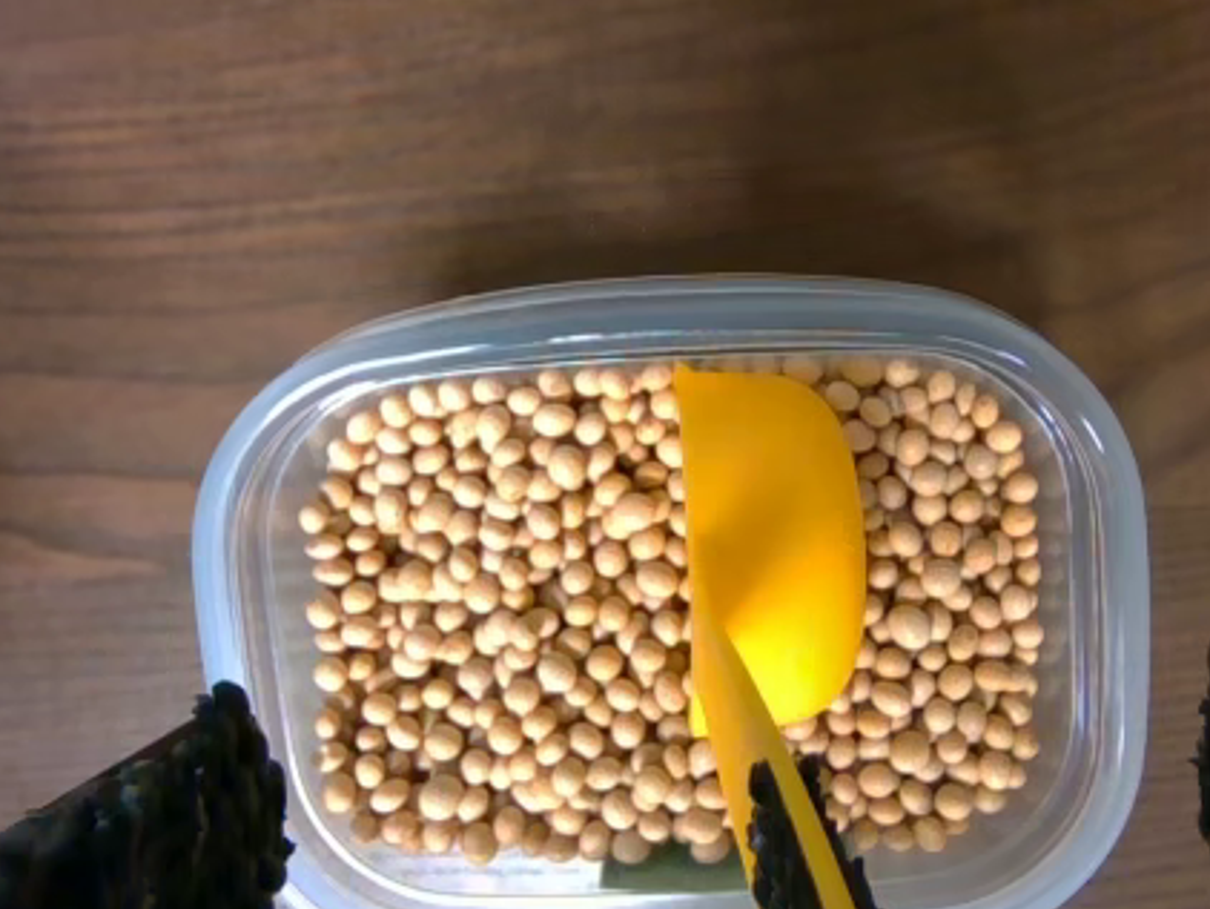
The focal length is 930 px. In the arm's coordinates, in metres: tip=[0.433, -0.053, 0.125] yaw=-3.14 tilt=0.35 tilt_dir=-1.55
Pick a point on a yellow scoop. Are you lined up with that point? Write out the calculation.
Yellow scoop: at (769, 471)
Going straight down, the gripper lands at: (711, 632)
Gap right in the picture ~ 0.009 m
Gap up in the picture ~ 0.023 m
Picture right, in the arm's axes = (cos(yaw), sin(yaw)) = (cos(-3.14), sin(-3.14)) = (-1.000, -0.002)
Picture up, in the arm's axes = (-sin(yaw), cos(yaw)) = (0.002, -1.000)
Move = gap right * picture right + gap up * picture up = 0.009 * (-1.000, -0.002) + 0.023 * (0.002, -1.000) = (-0.009, -0.023) m
Target = tip + move = (0.433, -0.053) + (-0.009, -0.023) = (0.424, -0.076) m
Length of the move = sqrt((-0.009)**2 + (-0.023)**2) = 0.025 m
Lined up (within 0.02 m)? 0.025 >= 0.02, so no
